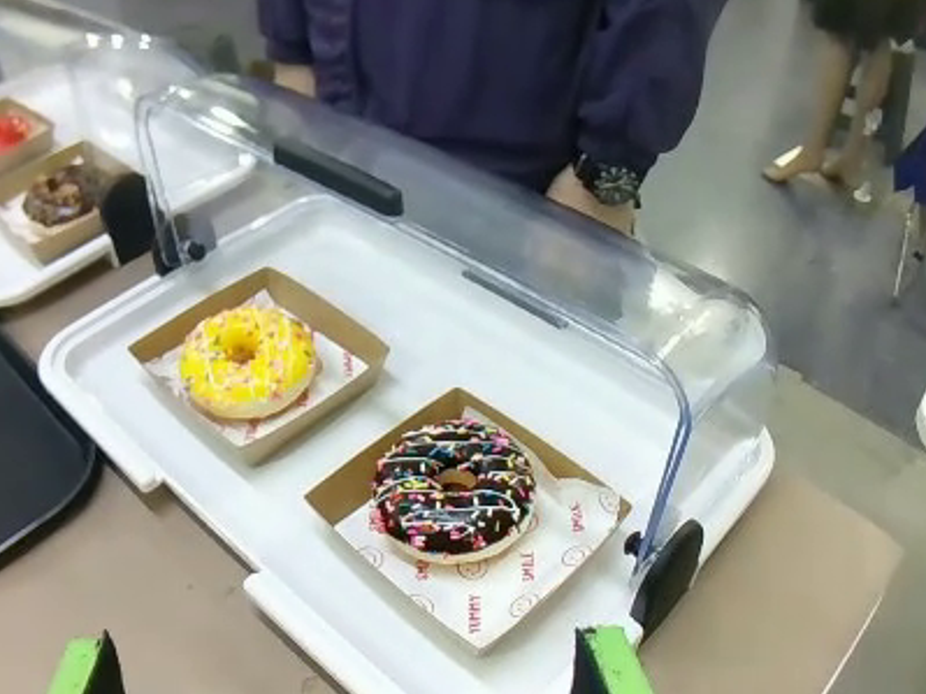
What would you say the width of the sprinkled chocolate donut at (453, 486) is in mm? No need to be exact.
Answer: 91 mm
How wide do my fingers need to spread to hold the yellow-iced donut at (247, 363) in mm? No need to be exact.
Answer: 93 mm
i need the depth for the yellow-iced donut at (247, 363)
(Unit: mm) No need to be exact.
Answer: 568 mm
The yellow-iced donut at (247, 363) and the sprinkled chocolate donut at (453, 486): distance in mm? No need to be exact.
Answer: 183 mm
